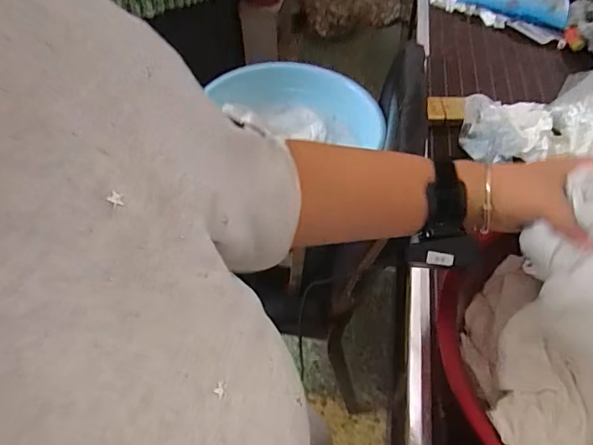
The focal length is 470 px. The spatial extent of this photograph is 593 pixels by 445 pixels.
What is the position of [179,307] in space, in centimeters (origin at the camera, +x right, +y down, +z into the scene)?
(-4.7, 3.4, 19.0)

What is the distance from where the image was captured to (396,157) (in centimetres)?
44.3

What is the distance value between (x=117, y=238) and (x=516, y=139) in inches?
27.22

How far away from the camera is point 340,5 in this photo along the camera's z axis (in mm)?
2455

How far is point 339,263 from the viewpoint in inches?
33.46

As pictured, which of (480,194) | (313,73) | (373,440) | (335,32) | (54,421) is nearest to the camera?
(54,421)

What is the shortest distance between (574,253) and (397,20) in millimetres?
2625

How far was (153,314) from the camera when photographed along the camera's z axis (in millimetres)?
183

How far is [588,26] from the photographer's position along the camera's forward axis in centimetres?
91.0

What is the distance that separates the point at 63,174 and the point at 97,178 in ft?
0.04

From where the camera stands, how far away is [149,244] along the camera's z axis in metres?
0.19

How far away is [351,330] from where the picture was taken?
59.13 inches

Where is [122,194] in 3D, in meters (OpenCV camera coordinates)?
(-0.068, -0.011, 0.187)

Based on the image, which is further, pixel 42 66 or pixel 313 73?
pixel 313 73

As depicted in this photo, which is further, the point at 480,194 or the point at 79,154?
the point at 480,194

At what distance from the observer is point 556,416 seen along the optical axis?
388 millimetres

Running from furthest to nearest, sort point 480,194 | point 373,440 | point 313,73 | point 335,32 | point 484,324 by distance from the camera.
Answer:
point 335,32, point 373,440, point 313,73, point 484,324, point 480,194

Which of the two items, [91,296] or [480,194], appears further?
[480,194]

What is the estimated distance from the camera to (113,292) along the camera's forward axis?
0.583 feet

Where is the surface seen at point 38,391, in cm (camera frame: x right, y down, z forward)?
(-8.4, 5.5, 15.6)

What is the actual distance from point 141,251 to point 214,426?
7.5 cm

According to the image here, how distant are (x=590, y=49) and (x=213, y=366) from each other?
0.99 m

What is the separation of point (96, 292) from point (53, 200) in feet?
0.12
